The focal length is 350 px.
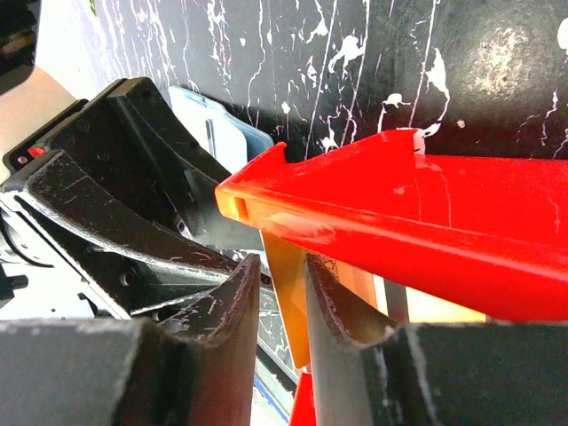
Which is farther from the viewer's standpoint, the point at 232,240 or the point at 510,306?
the point at 232,240

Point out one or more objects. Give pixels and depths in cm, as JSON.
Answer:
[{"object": "tan card", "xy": [286, 285], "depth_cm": 13.9}]

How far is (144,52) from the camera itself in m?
0.331

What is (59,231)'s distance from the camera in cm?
12.8

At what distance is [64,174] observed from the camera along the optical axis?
4.79 inches

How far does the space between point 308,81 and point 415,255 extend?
0.418 ft

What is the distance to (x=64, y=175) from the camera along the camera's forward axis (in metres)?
0.122

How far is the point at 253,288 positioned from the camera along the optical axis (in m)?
0.120

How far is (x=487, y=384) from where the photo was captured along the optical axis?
0.031 metres

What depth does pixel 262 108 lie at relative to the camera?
21.0 cm

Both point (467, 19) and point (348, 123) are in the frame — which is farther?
point (348, 123)

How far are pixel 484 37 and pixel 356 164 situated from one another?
5.3 cm

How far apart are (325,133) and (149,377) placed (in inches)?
5.99

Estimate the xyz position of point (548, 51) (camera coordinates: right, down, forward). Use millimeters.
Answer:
(71, -45, 93)

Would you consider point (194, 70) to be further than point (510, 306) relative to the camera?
Yes

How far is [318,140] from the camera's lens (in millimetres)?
181

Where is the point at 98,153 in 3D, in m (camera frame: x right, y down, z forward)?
(-0.083, -0.028, 0.151)

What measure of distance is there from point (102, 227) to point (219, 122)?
0.133 m
